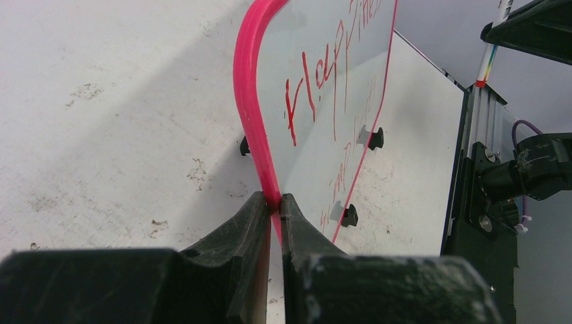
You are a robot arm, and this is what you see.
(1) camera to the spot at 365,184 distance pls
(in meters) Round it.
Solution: Roughly 0.42 m
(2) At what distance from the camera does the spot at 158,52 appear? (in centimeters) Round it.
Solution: Roughly 35 cm
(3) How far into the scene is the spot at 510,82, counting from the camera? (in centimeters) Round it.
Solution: Roughly 67 cm
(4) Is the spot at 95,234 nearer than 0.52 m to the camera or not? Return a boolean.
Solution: True
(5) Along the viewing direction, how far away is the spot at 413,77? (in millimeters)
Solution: Roughly 583 mm
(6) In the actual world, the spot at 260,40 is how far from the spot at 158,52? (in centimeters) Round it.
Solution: Roughly 31 cm
